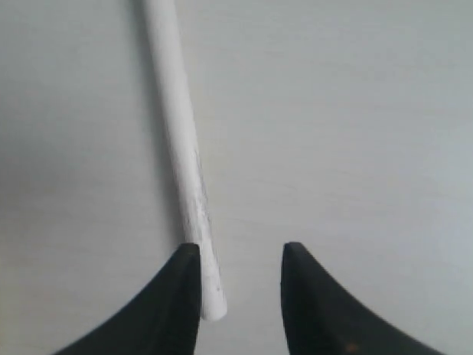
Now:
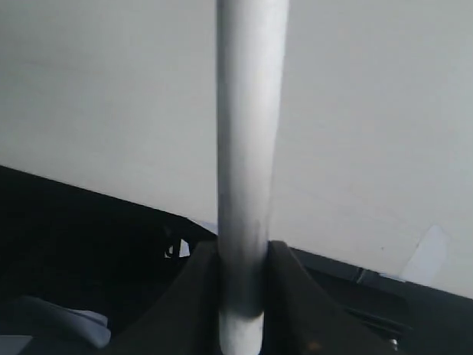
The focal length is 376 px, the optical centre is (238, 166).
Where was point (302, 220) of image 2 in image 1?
out of view
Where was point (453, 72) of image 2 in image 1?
out of view
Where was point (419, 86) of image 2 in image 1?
out of view
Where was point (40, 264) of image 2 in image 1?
out of view
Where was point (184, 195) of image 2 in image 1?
out of view
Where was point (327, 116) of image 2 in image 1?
out of view
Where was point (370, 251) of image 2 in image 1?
out of view
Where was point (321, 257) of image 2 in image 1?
out of view
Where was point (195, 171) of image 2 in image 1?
out of view
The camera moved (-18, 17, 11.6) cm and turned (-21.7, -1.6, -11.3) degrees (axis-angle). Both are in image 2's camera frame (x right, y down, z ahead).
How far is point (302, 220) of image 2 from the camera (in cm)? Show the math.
Match in image 1: out of view, so can't triangulate
Depth ≈ 22.9 cm
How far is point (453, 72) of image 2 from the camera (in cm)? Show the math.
Match in image 1: out of view, so can't triangulate
Depth ≈ 18.0 cm
